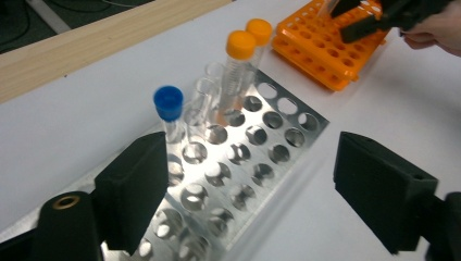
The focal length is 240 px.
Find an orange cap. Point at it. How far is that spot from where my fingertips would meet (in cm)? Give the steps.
Where the fingertips would meet: at (250, 146), depth: about 11.4 cm
Orange cap: at (240, 46), depth: about 16.7 cm
Ahead = object depth - fingertip depth = 16.7 - 11.4 = 5.3 cm
Right of the fingertips: about -0.2 cm
Down from the fingertips: about -6.7 cm
Total distance = sqrt(ahead^2 + right^2 + down^2) = sqrt(5.3^2 + (-0.2)^2 + (-6.7)^2) = 8.5 cm
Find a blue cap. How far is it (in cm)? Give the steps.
Location: (169, 98)
Edge pixels: (168, 86), (168, 121)
Size in pixels = 121 - 86 = 35 px
Actual size: about 2.0 cm
Depth = focal length * actual size / size in pixels = 240 * 2.0 / 35 = 13.7 cm
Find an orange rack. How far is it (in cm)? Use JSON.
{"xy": [308, 42], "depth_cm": 31.4}
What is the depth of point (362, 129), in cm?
31.7
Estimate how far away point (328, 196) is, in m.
0.26
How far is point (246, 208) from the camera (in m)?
0.16
